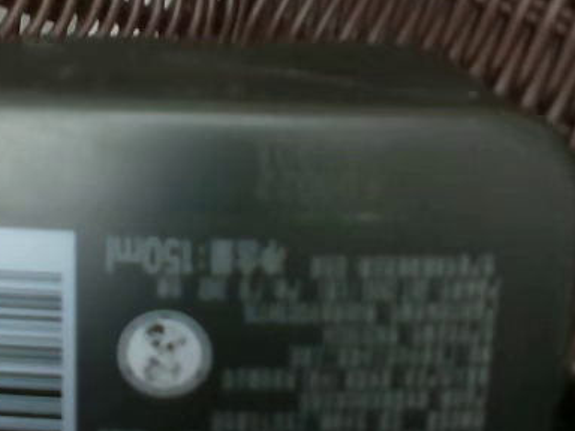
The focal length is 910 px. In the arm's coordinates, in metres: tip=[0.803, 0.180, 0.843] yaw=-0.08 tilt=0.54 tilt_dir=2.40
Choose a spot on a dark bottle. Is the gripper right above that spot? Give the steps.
Dark bottle: at (214, 291)
Going straight down, the gripper lands at: (201, 366)
Error right in the picture ≈ 0.019 m
Error up in the picture ≈ 0.021 m
Picture right, in the arm's axes = (cos(yaw), sin(yaw)) = (cos(-0.08), sin(-0.08)) = (0.997, -0.080)
Picture up, in the arm's axes = (-sin(yaw), cos(yaw)) = (0.080, 0.997)
Move = error right × picture right + error up × picture up = 0.019 × (0.997, -0.080) + 0.021 × (0.080, 0.997) = (0.021, 0.019) m
Goal = tip + move = (0.803, 0.180) + (0.021, 0.019) = (0.824, 0.199) m
Length of the move = √(0.021² + 0.019²) = 0.028 m
Lined up (within 0.02 m)? 0.028 ≥ 0.02, so no
